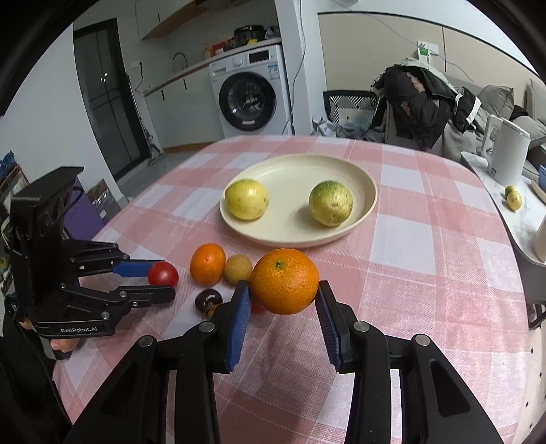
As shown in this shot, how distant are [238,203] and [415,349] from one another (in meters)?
0.21

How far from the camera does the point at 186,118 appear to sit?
5.731 ft

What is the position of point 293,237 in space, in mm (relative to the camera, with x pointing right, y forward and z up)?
(11, 225, 0)

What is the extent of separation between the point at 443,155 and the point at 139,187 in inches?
96.07

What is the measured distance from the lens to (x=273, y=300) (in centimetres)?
10.3

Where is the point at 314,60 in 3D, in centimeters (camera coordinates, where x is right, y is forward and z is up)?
(22.6, 110.8, 128.8)

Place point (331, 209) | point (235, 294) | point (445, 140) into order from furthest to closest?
point (445, 140) → point (331, 209) → point (235, 294)

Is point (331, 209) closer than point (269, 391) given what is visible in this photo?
No

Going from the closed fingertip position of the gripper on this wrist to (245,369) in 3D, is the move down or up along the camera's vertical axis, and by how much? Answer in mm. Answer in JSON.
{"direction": "down", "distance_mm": 64}

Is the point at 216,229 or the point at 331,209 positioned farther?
the point at 216,229

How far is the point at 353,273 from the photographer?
18.5 cm

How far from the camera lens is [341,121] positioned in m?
1.61

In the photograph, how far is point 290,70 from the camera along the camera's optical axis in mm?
1054

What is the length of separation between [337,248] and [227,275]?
0.11 metres

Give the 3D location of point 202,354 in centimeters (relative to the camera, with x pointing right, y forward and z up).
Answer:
(-2.8, 6.1, -4.0)

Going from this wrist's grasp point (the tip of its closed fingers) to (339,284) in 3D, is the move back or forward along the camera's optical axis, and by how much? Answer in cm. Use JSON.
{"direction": "forward", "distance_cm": 5.1}

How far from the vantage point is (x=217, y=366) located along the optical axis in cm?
6.2

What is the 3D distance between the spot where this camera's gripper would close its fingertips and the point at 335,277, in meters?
0.07

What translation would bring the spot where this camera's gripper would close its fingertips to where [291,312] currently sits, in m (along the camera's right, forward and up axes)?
(0.004, -0.017, -0.006)

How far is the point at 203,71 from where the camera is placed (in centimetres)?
129.6

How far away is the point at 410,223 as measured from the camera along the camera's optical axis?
8.62 inches

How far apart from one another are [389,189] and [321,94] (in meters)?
1.55

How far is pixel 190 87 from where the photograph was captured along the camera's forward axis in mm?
1460

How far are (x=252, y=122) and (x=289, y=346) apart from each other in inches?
61.53

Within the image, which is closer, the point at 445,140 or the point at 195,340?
the point at 195,340

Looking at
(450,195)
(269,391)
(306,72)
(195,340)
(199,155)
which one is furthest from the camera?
(306,72)

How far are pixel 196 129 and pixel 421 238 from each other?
222.2cm
